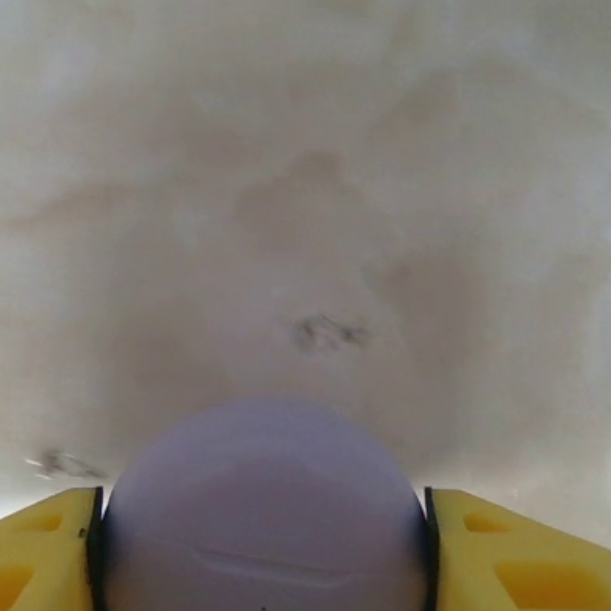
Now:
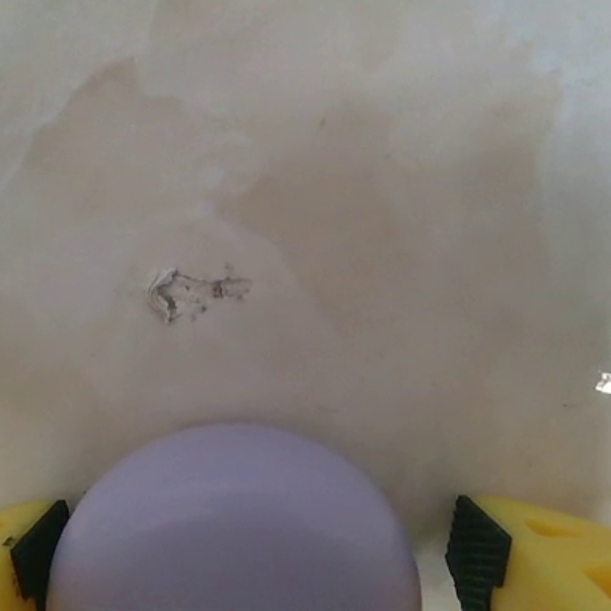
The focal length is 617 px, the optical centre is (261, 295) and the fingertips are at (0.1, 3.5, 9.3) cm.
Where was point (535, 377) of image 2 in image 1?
[552, 451]
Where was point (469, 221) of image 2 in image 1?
[538, 330]
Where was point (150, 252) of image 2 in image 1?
[306, 296]
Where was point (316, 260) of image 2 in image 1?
[424, 331]
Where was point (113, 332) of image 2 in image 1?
[261, 347]
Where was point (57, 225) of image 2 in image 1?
[243, 258]
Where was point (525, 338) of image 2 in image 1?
[553, 421]
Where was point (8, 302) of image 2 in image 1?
[187, 305]
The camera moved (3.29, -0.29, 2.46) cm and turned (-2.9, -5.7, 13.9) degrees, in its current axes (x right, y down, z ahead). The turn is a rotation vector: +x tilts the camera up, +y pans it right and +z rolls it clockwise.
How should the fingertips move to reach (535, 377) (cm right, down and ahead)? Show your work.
Same point in image 1: (552, 451)
Lens distortion: small
Without the rotation = (552, 451) rotated by (2.9, 5.7, -13.9) degrees = (655, 341)
Disparity in x = 655 - 535 = 120 px
Pixels from centre = 655 - 261 = 394 px
Depth = (focal length * move right - pixels from centre * move ahead) / disparity = (617 * 3.29 - 394 * 2.46) / 120 = (2029.93 - 969.24) / 120 = 1060.69 / 120 = 8.8 cm
Right of the camera = (x - centre x) * depth / focal length = (535 - 261) * 8.8 / 617 = 3.9 cm
Down from the camera = (y - centre y) * depth / focal length = (377 - 295) * 8.8 / 617 = 1.2 cm
Offset = (right, down, depth) - fingertips = (3.9, 1.2, 8.8) - (0.1, 3.5, 9.3) = (3.8, -2.3, -0.5) cm
Would the fingertips close on that exact spot? no
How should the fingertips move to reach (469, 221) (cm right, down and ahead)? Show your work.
Same point in image 1: (538, 330)
Lens distortion: small
Without the rotation = (538, 330) rotated by (2.9, 5.7, -13.9) degrees = (612, 221)
Disparity in x = 612 - 469 = 143 px
Pixels from centre = 612 - 261 = 351 px
Depth = (focal length * move right - pixels from centre * move ahead) / disparity = (617 * 3.29 - 351 * 2.46) / 143 = (2029.93 - 863.46) / 143 = 1166.47 / 143 = 8.2 cm
Right of the camera = (x - centre x) * depth / focal length = (469 - 261) * 8.2 / 617 = 2.8 cm
Down from the camera = (y - centre y) * depth / focal length = (221 - 295) * 8.2 / 617 = -1.0 cm
Offset = (right, down, depth) - fingertips = (2.8, -1.0, 8.2) - (0.1, 3.5, 9.3) = (2.7, -4.5, -1.1) cm
Would the fingertips close on that exact spot? no
